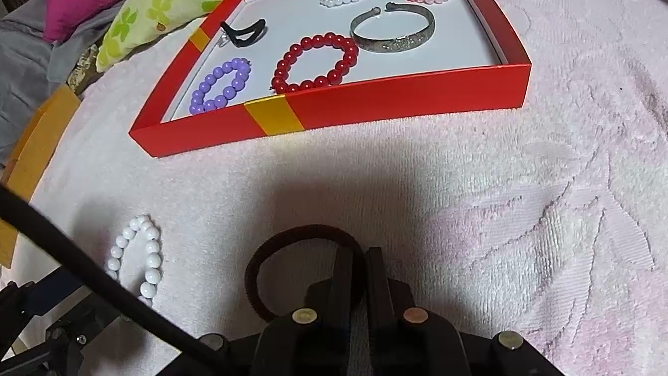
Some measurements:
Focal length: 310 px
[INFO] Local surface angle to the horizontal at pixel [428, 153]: 0 deg
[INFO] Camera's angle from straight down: 36 deg
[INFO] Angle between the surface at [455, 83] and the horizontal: 89 deg
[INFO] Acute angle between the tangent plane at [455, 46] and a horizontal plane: 2 deg
